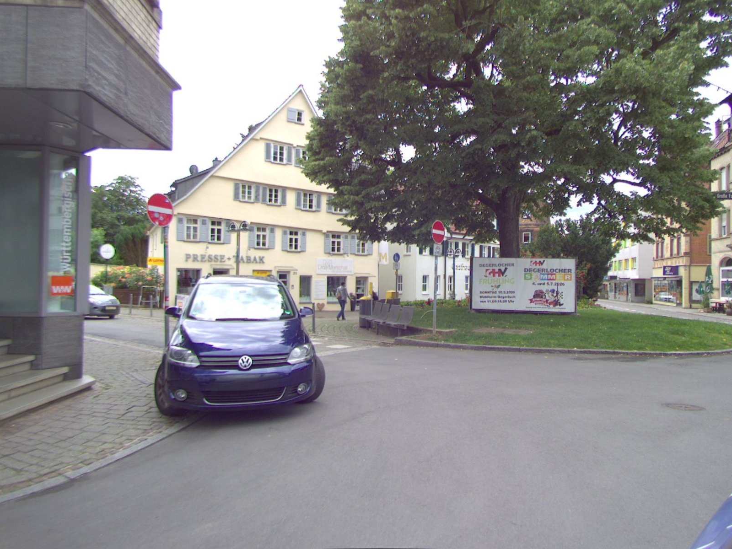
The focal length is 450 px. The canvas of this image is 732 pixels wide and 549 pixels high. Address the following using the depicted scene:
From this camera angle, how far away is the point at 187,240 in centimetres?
2524

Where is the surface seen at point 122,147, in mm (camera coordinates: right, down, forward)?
(-3253, -1640, 6184)

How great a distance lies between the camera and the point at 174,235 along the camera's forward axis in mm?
24922

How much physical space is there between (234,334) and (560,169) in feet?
29.4

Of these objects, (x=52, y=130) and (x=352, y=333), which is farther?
(x=352, y=333)

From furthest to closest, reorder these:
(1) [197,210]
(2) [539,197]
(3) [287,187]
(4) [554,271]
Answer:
(3) [287,187] → (1) [197,210] → (2) [539,197] → (4) [554,271]

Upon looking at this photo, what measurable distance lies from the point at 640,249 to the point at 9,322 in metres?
65.1

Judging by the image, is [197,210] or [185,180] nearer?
[197,210]

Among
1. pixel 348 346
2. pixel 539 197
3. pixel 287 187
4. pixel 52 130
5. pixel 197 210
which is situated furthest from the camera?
pixel 287 187

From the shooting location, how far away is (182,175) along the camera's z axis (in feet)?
93.0

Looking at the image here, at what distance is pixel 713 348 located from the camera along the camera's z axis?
30.8 ft

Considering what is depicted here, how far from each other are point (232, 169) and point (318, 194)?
209 inches

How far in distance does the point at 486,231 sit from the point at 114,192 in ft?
134

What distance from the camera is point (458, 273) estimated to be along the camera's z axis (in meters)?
35.3

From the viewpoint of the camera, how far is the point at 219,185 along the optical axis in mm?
25746

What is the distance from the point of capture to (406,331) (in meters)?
13.1

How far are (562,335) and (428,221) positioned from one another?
505 centimetres

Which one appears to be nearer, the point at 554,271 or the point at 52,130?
the point at 52,130

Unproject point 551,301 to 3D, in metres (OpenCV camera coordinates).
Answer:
(6.27, 0.86, 15.18)

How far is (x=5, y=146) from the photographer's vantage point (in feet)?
19.7

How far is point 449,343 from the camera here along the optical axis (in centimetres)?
1079

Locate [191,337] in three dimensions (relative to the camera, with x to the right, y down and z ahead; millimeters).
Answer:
(-1904, 664, 5032)

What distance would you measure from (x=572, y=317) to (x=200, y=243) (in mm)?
19817
